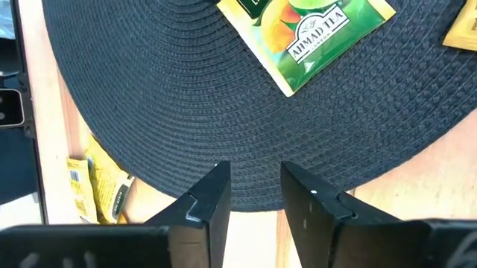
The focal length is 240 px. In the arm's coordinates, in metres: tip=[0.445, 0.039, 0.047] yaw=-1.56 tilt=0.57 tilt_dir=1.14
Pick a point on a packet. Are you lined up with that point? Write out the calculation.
Packet: pixel (297, 33)
Going straight down, the gripper lands at: (292, 154)
Error right in the picture ≈ 0.003 m
Error up in the picture ≈ 0.070 m
Picture right, in the arm's axes = (cos(yaw), sin(yaw)) = (cos(-1.56), sin(-1.56)) = (0.011, -1.000)
Picture up, in the arm's axes = (-sin(yaw), cos(yaw)) = (1.000, 0.011)
Move = error right × picture right + error up × picture up = 0.003 × (0.011, -1.000) + 0.070 × (1.000, 0.011) = (0.070, -0.002) m
New position = tip + move = (0.445, 0.039) + (0.070, -0.002) = (0.515, 0.037) m
Distance to move = √(0.070² + (-0.002)²) = 0.070 m
Lined up (within 0.02 m)? 0.070 ≥ 0.02, so no
